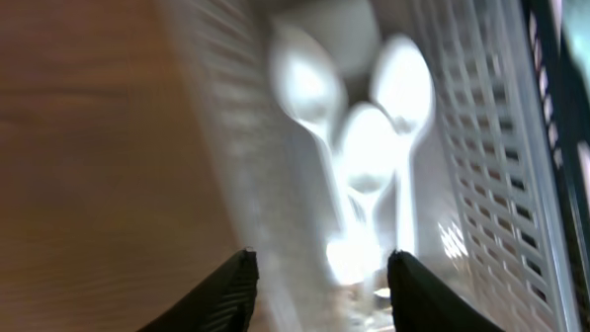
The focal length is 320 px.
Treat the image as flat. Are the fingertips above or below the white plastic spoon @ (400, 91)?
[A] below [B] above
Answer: A
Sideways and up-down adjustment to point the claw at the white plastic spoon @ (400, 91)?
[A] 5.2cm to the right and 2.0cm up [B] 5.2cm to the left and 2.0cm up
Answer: A
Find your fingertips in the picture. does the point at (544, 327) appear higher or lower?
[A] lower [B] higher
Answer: A
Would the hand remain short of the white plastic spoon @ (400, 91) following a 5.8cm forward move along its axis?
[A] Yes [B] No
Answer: A
